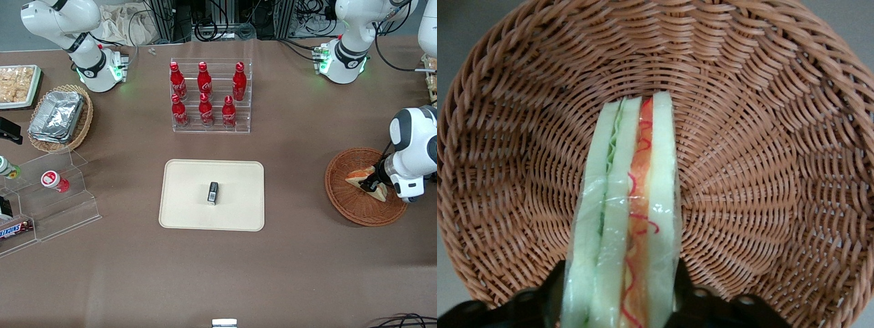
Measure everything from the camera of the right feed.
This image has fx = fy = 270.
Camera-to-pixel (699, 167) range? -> 0.194 meters
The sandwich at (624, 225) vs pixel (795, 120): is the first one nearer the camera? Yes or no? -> yes
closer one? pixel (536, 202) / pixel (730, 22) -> pixel (730, 22)
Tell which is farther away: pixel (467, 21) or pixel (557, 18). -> pixel (467, 21)
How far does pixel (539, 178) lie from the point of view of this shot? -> 0.210 meters
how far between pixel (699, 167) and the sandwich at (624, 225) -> 0.090 meters
